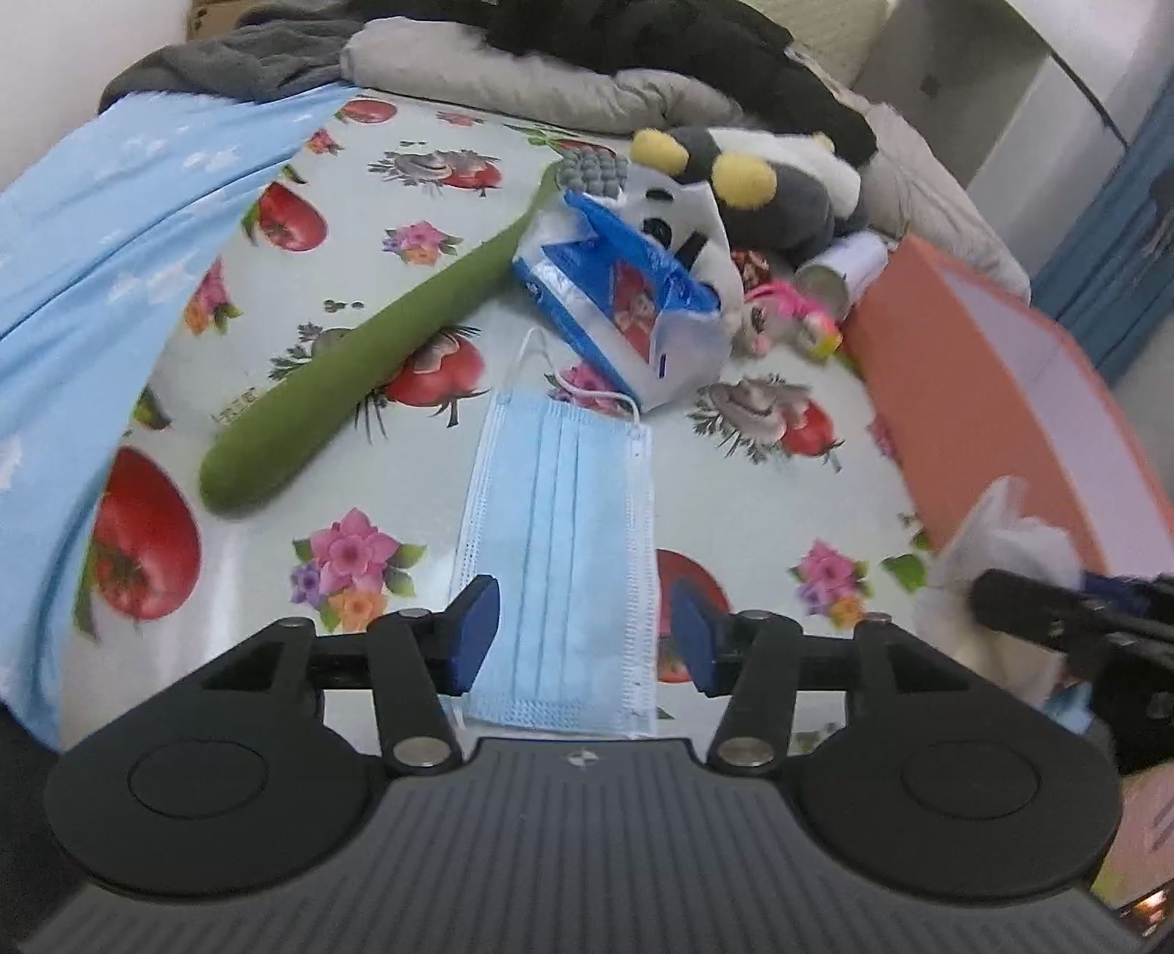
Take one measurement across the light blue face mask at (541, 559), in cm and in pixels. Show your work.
Physical size ≈ 9.5 cm
Endpoints: (457, 557), (654, 562)
Size in pixels = √((654 - 457)² + (562 - 557)²) = 197 px
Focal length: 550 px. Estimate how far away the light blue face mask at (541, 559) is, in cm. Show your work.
Distance from the camera = focal length × physical size / size in pixels = 550 × 9.5 / 197 = 26.5 cm
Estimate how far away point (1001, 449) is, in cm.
28.0
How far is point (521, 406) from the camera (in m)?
0.305
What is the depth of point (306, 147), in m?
0.374
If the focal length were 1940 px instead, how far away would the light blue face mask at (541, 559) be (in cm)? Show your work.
Distance from the camera = focal length × physical size / size in pixels = 1940 × 9.5 / 197 = 93.6 cm
